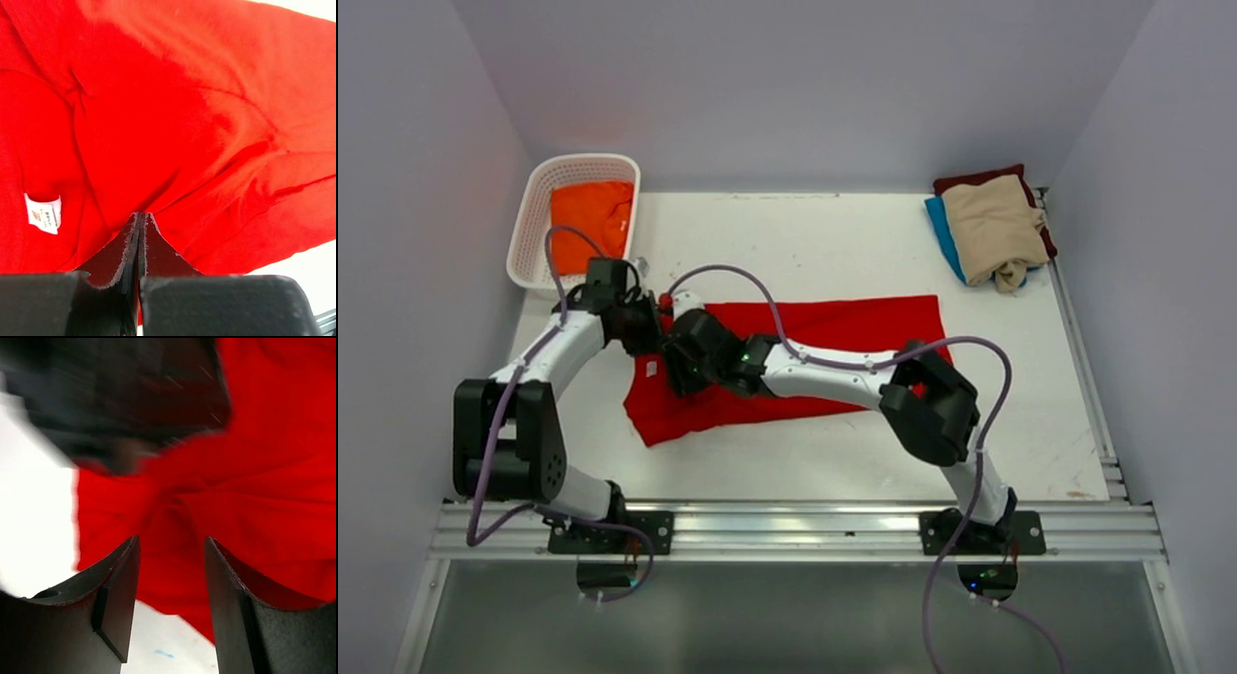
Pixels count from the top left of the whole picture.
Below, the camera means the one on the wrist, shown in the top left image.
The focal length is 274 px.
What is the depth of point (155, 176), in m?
0.20
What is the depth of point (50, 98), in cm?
15.9
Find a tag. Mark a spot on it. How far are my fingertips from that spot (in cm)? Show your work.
Where the fingertips would meet: at (142, 215), depth ≈ 14.8 cm
Tag: at (42, 212), depth ≈ 16.9 cm
Ahead = object depth − fingertip depth = 16.9 − 14.8 = 2.1 cm
Right of the fingertips ≈ -6.3 cm
Down from the fingertips ≈ 0.2 cm
Total distance = √(ahead² + right² + down²) = √(2.1² + (-6.3)² + 0.2²) = 6.6 cm
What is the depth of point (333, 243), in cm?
37.1
